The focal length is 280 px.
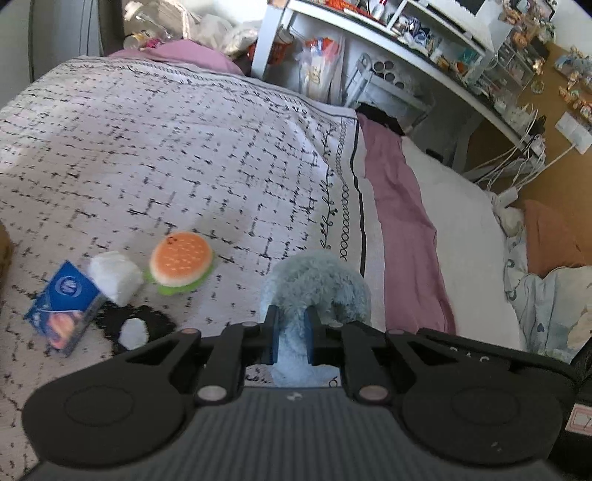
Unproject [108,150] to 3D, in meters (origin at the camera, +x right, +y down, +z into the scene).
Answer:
(-0.251, -0.132, 0.297)

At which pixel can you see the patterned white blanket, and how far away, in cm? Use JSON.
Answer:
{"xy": [167, 148], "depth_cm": 32.4}

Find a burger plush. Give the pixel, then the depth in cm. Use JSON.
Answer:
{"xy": [181, 261], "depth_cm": 21.8}

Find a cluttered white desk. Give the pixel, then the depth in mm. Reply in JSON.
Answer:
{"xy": [426, 41], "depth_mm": 650}

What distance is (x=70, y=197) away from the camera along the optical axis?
23.9cm

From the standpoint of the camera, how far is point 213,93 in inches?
17.29

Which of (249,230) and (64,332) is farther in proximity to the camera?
(249,230)

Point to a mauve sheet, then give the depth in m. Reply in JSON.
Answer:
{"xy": [403, 237], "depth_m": 0.375}

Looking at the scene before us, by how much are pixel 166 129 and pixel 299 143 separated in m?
0.22

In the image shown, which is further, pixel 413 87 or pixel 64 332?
pixel 413 87

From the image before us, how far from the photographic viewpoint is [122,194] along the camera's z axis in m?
0.27

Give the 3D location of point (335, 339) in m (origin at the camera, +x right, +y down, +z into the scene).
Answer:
(0.016, 0.035, 0.100)

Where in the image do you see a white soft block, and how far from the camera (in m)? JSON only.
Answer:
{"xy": [115, 276], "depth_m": 0.188}

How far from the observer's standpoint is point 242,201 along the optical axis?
319 mm

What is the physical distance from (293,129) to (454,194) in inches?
16.45

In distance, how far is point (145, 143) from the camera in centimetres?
32.2

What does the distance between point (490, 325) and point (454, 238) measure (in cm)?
18.5

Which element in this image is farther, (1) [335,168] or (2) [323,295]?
(1) [335,168]

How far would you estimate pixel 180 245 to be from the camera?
0.23 meters

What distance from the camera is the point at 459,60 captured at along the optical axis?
715mm

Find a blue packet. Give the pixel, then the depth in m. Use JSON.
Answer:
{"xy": [63, 313], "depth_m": 0.163}

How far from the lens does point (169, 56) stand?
51.7 cm

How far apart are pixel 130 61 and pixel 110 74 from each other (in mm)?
73
